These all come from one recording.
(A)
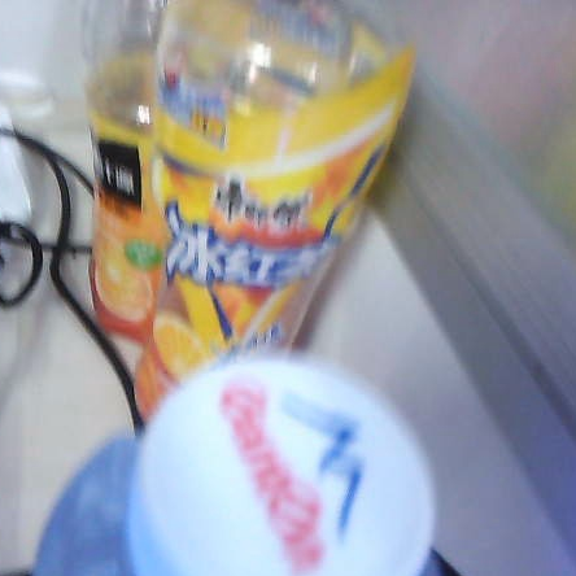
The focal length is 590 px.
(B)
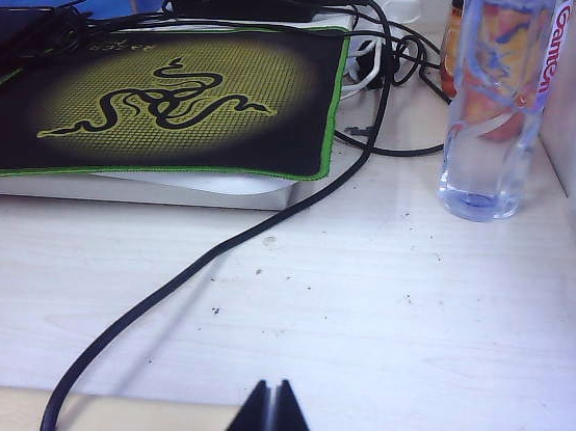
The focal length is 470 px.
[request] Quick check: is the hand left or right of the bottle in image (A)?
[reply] right
